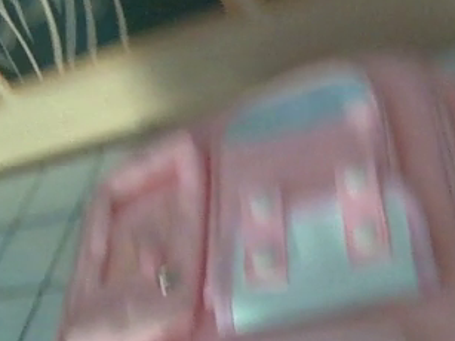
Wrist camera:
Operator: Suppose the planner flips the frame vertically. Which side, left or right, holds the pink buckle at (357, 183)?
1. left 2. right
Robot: 2. right
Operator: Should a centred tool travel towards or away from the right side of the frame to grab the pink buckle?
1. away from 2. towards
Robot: 2. towards
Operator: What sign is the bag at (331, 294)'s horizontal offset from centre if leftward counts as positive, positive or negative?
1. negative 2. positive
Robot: 1. negative
